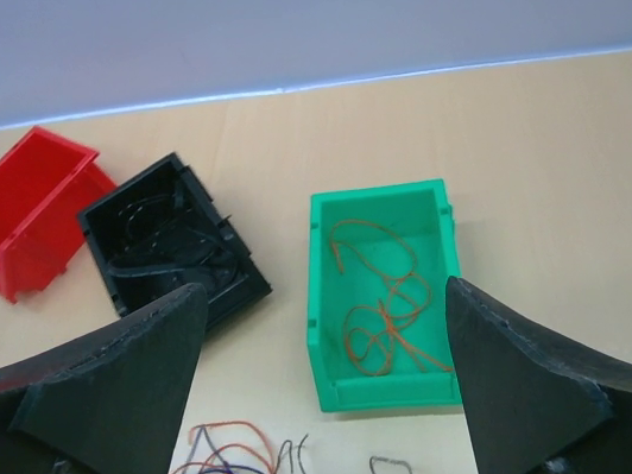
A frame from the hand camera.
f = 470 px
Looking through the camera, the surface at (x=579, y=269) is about sixteen inches away.
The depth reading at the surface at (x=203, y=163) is twenty-three inches.
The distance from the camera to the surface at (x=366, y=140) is twenty-two inches.
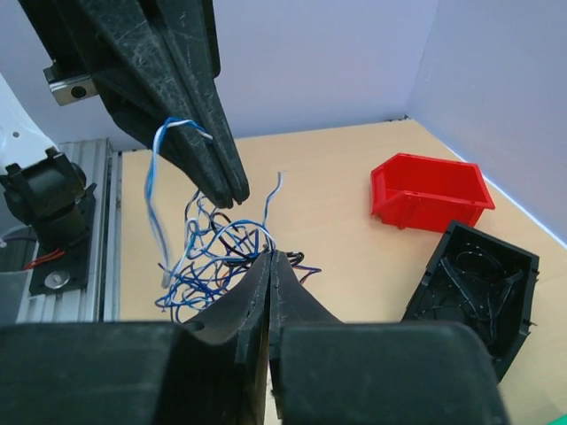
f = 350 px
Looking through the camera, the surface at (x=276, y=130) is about thirty-four inches away.
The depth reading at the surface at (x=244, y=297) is four inches.
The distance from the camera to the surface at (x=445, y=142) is thirty-two inches.
